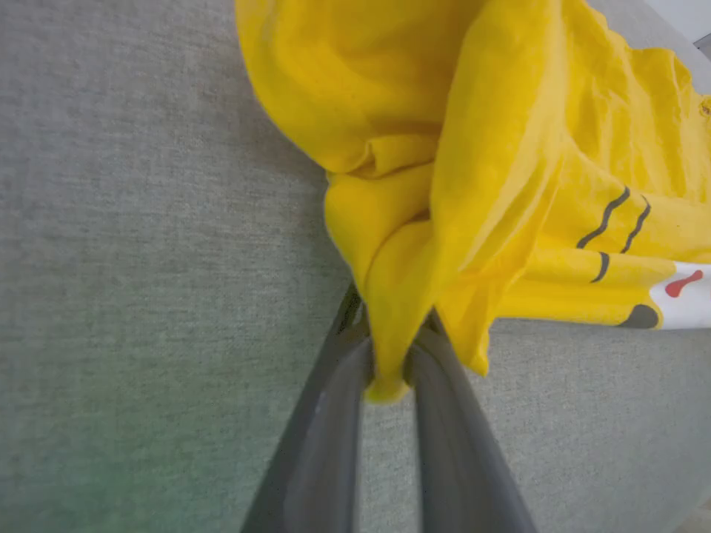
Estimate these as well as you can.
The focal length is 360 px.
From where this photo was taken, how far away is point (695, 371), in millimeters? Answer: 225 millimeters.
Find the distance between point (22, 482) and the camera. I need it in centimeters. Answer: 8.3 centimeters.
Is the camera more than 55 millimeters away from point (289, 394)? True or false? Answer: True.
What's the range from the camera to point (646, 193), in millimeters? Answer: 191 millimeters.
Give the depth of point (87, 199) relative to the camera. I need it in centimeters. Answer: 9.4 centimeters.
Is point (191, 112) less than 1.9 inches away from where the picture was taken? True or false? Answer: False.
